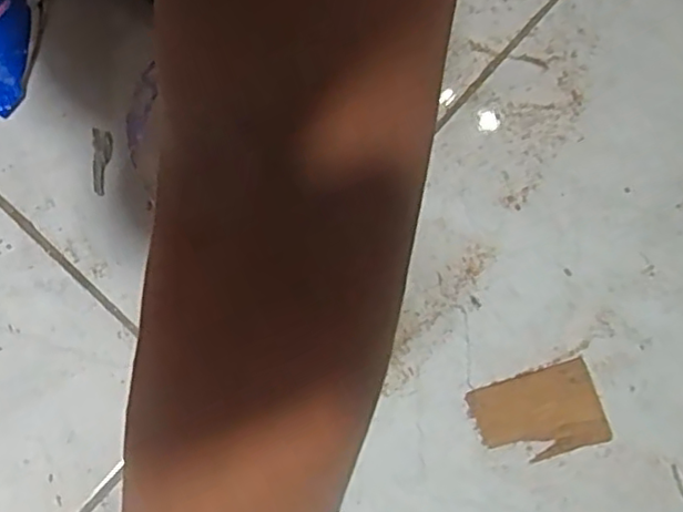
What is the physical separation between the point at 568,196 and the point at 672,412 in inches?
4.97

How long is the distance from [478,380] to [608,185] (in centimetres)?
14.0

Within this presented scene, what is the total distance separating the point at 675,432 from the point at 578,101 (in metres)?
0.196

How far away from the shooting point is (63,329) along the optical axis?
36.6 cm

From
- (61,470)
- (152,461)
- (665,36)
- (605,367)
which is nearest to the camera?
(152,461)

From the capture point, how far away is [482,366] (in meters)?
0.376

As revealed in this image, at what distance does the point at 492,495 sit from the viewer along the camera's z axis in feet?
1.172

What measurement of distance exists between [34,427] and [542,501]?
0.263 m

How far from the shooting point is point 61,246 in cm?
37.8

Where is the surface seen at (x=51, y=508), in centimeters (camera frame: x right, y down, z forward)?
(-14.8, 12.8, 33.9)

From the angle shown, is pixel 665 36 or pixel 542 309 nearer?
pixel 542 309

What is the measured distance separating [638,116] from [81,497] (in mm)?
384

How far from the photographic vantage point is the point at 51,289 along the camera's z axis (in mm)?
372

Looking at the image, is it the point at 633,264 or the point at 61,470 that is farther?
the point at 633,264

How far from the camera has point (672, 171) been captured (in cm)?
41.7

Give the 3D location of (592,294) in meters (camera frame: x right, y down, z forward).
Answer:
(0.137, 0.020, 0.391)

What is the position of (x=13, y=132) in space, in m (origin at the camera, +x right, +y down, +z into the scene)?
(-0.200, -0.075, 0.395)

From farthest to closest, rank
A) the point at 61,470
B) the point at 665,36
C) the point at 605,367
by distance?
the point at 665,36 > the point at 605,367 > the point at 61,470

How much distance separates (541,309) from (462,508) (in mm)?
113

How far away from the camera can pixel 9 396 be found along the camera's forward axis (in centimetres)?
35.3

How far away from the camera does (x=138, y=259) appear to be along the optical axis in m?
0.379

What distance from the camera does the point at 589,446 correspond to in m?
0.363

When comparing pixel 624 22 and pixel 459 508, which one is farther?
pixel 624 22
